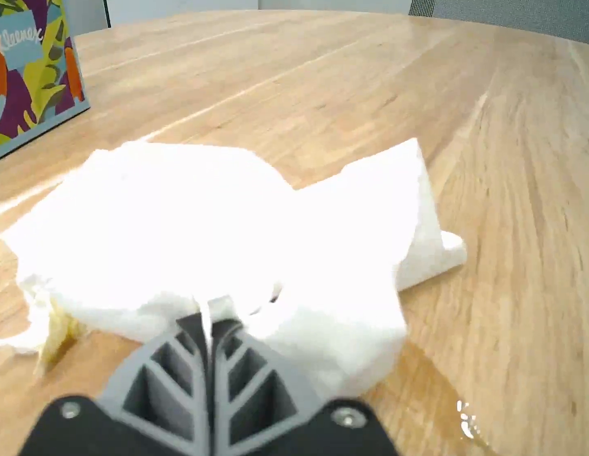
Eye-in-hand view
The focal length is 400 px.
the surface at column 389, row 80 distance from viewpoint	36 cm
measured depth of the surface at column 196, row 61	42 cm
the surface at column 316, row 254 range from camera	14 cm
the surface at column 18, row 361 z distance from camera	10 cm
line length the surface at column 208, row 1 to the surface at column 18, row 361	252 cm
the surface at column 37, row 84-the surface at column 208, row 1 closer to camera	The surface at column 37, row 84
depth of the surface at column 110, row 148	23 cm
